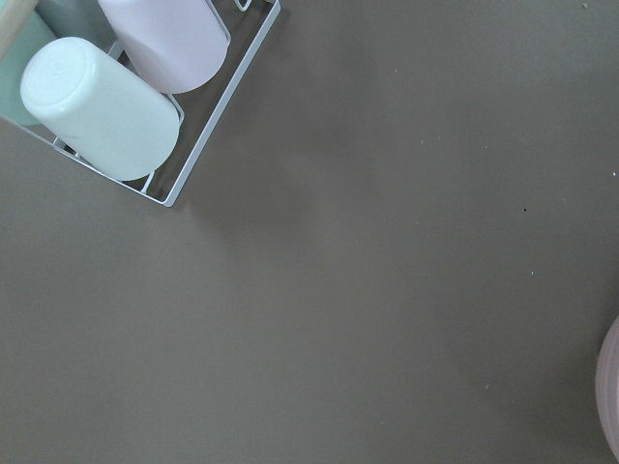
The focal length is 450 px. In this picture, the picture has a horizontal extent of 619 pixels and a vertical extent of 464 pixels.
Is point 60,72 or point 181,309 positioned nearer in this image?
point 60,72

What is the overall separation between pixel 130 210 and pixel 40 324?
133 millimetres

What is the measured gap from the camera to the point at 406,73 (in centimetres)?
41.6

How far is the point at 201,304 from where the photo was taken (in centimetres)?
40.1

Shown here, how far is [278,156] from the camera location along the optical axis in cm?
41.6

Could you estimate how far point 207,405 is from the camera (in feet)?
1.265

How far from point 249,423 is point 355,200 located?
21.2 centimetres

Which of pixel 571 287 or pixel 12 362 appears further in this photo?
pixel 12 362

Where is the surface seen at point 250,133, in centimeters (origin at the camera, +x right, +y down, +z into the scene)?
(-5.6, -9.5, 42.3)

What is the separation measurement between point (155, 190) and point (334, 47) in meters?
0.217

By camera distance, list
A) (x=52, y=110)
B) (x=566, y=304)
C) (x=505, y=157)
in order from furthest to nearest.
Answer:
(x=505, y=157) > (x=566, y=304) > (x=52, y=110)

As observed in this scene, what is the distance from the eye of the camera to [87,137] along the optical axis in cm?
28.7

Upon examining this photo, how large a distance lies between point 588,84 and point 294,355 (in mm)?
351

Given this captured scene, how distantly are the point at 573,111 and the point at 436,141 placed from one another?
12.1cm

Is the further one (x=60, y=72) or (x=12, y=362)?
(x=12, y=362)

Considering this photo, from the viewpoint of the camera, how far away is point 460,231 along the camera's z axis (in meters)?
0.387

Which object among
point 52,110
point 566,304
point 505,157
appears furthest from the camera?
point 505,157

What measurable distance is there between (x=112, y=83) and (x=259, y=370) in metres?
0.249

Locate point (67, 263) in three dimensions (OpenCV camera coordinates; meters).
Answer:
(-0.227, 0.027, 0.421)

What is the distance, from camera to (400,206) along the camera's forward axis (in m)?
0.397

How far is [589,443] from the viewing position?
0.350 metres

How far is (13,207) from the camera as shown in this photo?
17.20 inches

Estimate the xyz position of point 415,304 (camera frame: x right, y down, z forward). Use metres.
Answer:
(0.089, 0.060, 0.381)
